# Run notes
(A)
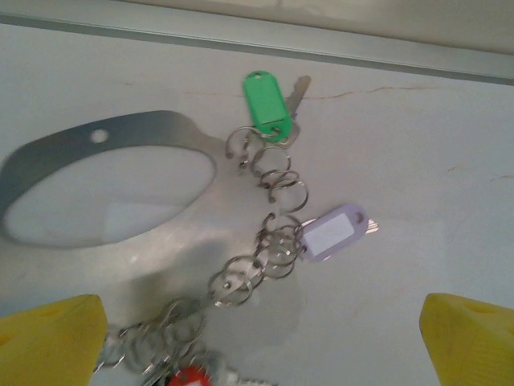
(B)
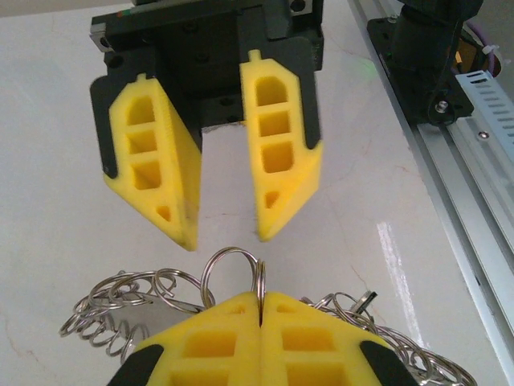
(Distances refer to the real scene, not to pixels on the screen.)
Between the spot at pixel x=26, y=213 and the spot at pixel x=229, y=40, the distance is 0.309 meters.
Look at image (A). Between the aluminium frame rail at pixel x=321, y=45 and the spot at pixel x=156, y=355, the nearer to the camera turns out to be the spot at pixel x=156, y=355.
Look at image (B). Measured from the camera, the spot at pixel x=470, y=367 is 0.220 meters away.
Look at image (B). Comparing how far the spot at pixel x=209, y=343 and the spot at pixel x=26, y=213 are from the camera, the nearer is the spot at pixel x=209, y=343.
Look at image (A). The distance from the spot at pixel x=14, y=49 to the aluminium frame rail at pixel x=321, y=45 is 0.185 meters.
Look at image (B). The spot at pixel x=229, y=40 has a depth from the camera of 0.127 meters.
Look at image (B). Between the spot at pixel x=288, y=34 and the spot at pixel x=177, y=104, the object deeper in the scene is the spot at pixel x=177, y=104.
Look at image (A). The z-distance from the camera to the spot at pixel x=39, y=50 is 0.180 meters.
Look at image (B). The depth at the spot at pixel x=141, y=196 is 0.114 meters.
